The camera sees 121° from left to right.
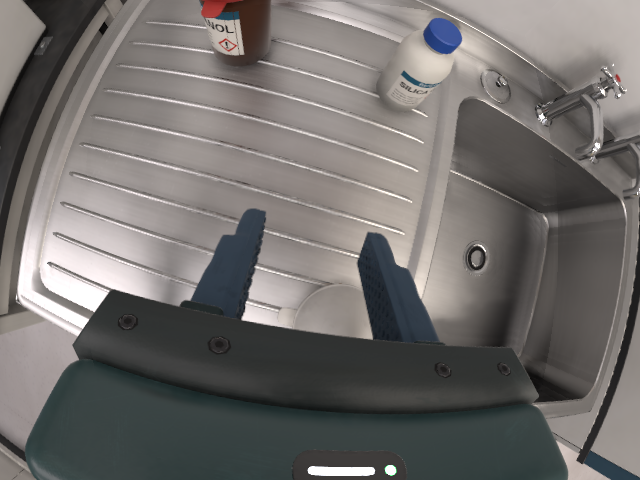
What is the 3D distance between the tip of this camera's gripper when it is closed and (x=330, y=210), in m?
0.223

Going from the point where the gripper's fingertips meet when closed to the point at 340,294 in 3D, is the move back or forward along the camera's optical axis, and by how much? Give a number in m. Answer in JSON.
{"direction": "forward", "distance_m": 0.198}

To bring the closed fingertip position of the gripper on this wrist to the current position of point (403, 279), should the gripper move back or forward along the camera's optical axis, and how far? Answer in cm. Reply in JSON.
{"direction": "back", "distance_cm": 3.5}

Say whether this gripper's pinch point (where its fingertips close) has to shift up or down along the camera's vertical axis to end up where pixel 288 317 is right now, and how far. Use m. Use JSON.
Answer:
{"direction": "down", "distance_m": 0.095}

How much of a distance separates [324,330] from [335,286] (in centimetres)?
6.2

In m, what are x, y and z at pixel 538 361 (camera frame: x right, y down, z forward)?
(0.610, 0.339, 0.646)

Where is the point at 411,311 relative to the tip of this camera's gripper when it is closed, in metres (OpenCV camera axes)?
(0.035, 0.026, -0.053)

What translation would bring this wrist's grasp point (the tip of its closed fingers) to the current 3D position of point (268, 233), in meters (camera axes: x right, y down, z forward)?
(-0.059, -0.007, 0.210)

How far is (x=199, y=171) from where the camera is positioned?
35.2 centimetres

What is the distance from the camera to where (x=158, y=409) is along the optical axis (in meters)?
0.039

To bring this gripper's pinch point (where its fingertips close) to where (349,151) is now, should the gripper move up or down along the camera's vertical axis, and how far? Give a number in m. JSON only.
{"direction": "up", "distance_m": 0.114}

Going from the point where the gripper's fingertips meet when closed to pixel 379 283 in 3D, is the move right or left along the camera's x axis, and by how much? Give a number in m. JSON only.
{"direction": "right", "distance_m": 0.027}

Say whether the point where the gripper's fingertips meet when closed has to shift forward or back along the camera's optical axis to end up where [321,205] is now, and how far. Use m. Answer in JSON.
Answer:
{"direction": "forward", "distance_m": 0.219}

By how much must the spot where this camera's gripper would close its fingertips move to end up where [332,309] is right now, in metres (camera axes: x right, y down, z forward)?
(0.017, 0.079, 0.180)

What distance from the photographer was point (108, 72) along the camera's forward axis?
0.336 m

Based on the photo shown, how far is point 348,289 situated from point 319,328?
62mm

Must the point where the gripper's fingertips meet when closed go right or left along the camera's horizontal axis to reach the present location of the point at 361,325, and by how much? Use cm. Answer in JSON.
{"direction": "right", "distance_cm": 4.8}

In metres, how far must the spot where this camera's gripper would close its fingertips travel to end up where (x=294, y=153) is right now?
0.246

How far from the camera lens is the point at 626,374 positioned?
0.447 meters

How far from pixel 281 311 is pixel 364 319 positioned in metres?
0.101
